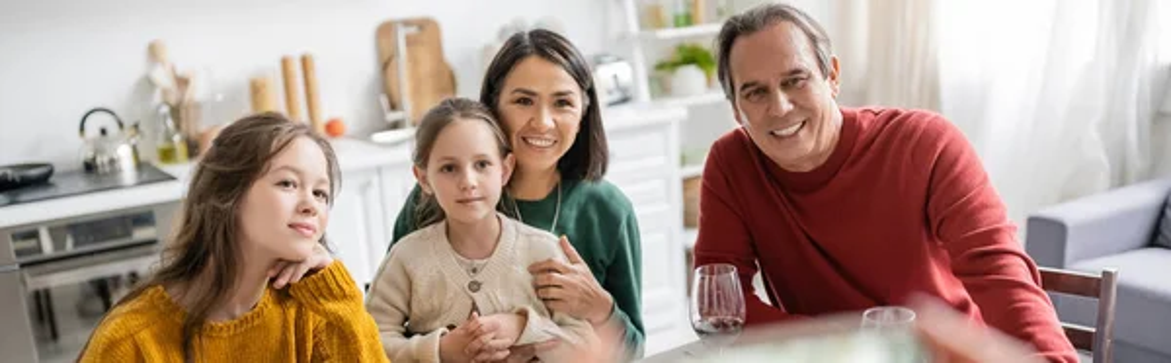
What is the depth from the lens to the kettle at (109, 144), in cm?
346.9
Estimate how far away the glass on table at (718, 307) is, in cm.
154.5
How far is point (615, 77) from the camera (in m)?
4.141
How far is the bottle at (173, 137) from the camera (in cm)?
363.9
